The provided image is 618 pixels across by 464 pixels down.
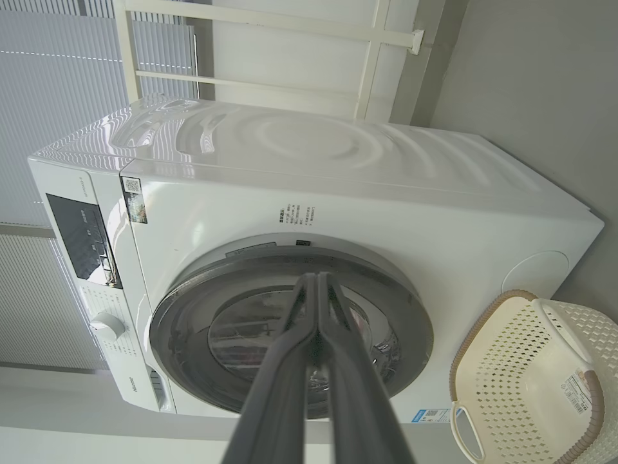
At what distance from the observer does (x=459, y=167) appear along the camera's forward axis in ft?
1.933

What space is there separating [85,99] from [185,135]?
1.187 meters

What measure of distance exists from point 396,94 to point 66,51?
133.7 cm

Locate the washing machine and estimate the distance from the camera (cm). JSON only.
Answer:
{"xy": [347, 194], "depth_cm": 42.9}

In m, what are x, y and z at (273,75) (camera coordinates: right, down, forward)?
(-0.141, -0.608, 1.274)

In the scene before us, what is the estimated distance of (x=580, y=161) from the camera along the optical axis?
545 millimetres

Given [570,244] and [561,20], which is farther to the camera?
[561,20]

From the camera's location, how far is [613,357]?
36.6 cm

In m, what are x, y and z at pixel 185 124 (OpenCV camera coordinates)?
(-0.234, -0.203, 0.608)

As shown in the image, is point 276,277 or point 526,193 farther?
point 526,193

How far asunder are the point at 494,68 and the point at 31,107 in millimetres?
1784

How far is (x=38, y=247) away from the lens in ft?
5.512

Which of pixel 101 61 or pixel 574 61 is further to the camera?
pixel 101 61

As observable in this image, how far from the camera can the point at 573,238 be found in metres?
0.473

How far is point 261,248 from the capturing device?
429mm

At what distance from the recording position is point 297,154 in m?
0.535

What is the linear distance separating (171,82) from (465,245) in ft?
4.385

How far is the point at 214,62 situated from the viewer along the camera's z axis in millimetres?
1260
